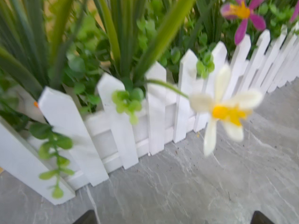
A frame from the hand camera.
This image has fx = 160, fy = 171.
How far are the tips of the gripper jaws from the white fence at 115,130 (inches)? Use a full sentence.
The separation between the fingertips and the white fence at 115,130 measures 3.4 inches.
